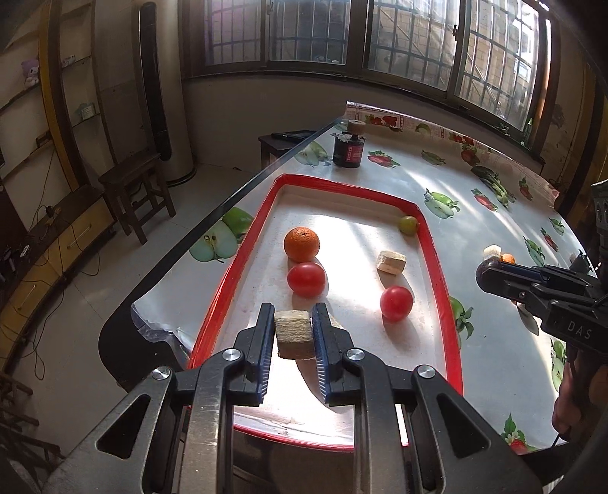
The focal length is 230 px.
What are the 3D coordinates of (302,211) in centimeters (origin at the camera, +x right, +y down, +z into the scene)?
(1.3, -5.0, 30.5)

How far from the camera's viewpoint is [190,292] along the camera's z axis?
20.7 cm

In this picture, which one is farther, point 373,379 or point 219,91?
point 219,91

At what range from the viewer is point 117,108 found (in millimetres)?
1131

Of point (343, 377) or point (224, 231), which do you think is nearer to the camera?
point (343, 377)

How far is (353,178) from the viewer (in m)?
0.40

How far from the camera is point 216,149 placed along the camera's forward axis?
1.84 meters

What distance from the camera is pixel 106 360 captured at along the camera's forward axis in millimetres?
157

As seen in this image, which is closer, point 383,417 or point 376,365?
point 383,417

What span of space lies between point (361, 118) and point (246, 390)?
65.2 centimetres

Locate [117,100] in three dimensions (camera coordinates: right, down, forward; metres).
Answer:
(-1.289, -1.102, 1.098)

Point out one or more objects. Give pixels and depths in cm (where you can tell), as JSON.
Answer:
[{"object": "worktop", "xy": [380, 179], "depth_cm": 40.4}, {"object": "red-rimmed tray", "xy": [437, 266], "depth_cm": 22.1}, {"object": "green fruit", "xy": [407, 224], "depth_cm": 28.2}, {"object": "loose fruit", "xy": [507, 258]}]

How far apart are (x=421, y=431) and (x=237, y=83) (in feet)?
6.17

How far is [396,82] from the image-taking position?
1.07 metres

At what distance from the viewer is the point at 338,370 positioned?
73 millimetres

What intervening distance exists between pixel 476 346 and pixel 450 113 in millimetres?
1382

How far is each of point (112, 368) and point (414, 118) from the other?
2.527 ft

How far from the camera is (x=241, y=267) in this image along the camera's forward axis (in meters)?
0.21
